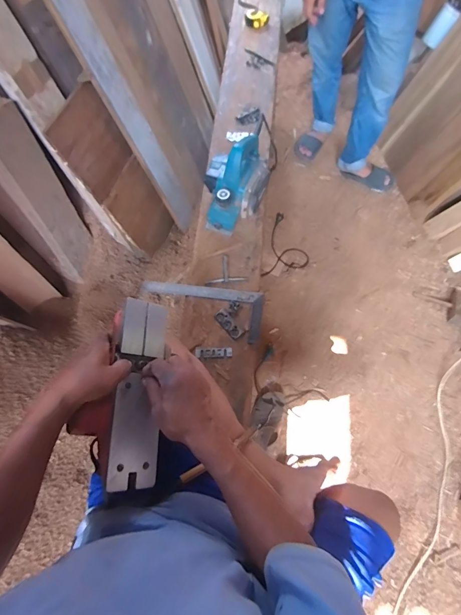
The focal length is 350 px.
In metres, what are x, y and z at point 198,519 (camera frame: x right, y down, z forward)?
(-0.046, 0.305, 0.507)

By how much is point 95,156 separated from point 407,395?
1.373 metres

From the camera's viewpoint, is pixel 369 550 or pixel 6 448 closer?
pixel 6 448

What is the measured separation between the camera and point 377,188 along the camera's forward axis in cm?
169.1

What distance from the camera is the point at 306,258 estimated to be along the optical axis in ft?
5.222

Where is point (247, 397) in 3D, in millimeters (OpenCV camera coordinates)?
(37, 192, 759)

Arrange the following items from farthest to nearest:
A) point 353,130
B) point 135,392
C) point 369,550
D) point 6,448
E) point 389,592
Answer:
point 353,130
point 389,592
point 369,550
point 135,392
point 6,448

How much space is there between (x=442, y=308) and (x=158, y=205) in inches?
48.92

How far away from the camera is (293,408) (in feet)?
4.634

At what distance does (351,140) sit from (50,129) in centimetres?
120.1

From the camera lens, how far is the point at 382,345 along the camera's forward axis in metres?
1.418

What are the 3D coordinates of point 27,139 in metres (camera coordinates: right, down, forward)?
(-0.545, -0.451, 0.948)

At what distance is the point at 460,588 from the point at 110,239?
163.4 cm

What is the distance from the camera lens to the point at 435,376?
4.448ft

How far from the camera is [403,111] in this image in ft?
5.550

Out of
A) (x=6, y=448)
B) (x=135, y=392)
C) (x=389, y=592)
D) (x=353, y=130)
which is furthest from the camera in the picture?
(x=353, y=130)

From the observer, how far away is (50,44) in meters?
0.969

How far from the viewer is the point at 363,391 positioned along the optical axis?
1.357m

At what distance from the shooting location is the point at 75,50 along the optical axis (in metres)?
0.949

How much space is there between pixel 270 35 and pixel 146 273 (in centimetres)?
96.4

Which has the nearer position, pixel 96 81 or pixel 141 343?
pixel 141 343

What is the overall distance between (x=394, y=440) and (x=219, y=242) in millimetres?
984
